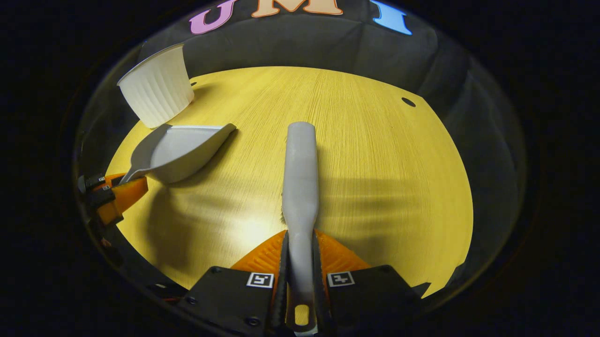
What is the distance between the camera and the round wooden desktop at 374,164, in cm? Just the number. 19.1
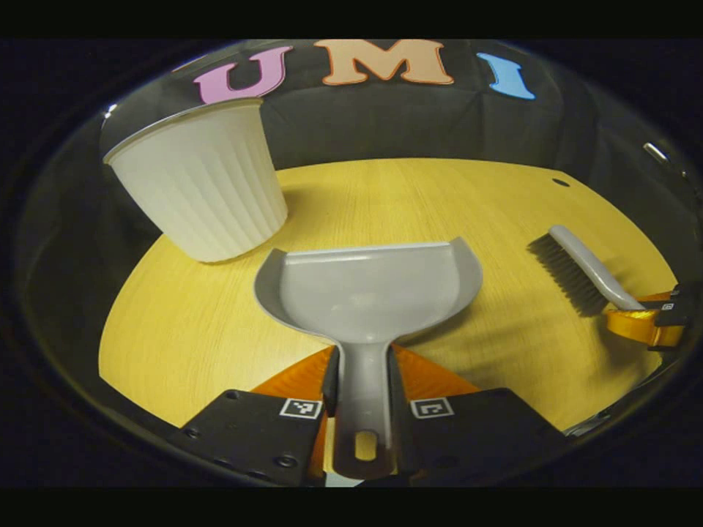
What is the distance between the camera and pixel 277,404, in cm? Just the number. 7.0
